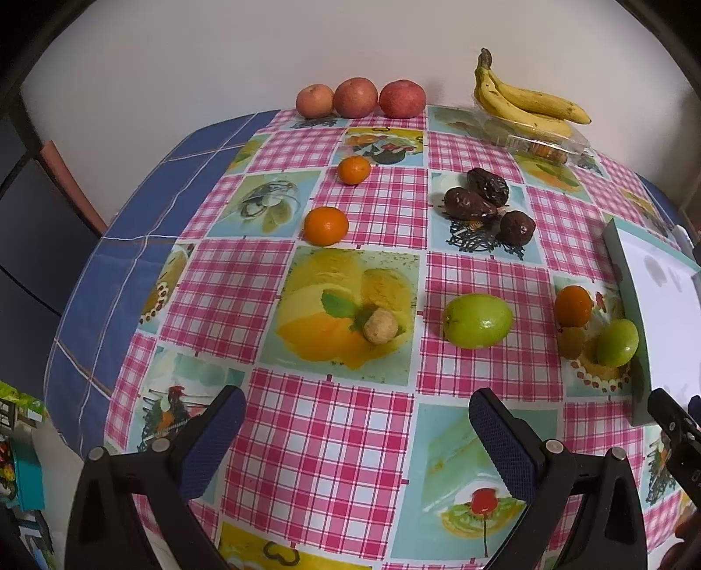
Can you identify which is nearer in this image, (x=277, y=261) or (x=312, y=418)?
(x=312, y=418)

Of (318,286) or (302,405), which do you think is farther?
(318,286)

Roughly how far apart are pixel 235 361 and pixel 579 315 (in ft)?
0.925

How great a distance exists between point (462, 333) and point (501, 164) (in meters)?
0.261

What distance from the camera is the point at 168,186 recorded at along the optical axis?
14.14 inches

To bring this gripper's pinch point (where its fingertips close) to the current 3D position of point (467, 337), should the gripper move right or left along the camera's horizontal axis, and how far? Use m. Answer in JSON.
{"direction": "right", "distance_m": 0.073}

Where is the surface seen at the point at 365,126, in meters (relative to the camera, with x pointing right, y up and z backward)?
(0.017, 0.286, -0.352)

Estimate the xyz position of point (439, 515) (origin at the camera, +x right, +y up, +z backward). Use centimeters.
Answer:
(5.5, -13.6, -13.1)

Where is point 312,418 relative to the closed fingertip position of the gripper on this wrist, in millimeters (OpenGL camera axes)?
(-29, -42, -43)

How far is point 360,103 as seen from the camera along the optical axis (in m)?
0.342

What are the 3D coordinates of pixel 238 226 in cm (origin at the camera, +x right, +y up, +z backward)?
(-13.1, 9.2, -27.1)

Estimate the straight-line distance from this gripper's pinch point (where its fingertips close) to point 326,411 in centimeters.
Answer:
6.1

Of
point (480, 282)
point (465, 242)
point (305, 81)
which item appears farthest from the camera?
point (305, 81)

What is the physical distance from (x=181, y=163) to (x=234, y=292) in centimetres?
39.7

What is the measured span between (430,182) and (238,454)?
1.039ft

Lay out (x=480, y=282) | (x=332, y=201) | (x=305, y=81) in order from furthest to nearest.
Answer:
(x=305, y=81)
(x=332, y=201)
(x=480, y=282)

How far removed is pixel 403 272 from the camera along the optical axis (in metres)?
0.221

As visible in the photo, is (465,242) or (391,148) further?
(391,148)

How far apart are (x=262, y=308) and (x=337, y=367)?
8.4cm

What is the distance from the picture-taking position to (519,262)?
0.698ft

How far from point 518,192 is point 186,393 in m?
0.399

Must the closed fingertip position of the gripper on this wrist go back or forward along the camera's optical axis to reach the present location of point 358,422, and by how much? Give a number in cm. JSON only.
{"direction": "forward", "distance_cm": 3.9}

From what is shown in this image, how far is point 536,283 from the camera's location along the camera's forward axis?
0.202 metres

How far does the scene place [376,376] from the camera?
18.4 centimetres

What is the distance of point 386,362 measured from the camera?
18.8cm

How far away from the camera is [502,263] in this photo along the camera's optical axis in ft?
0.703

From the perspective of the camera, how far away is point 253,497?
0.145 metres
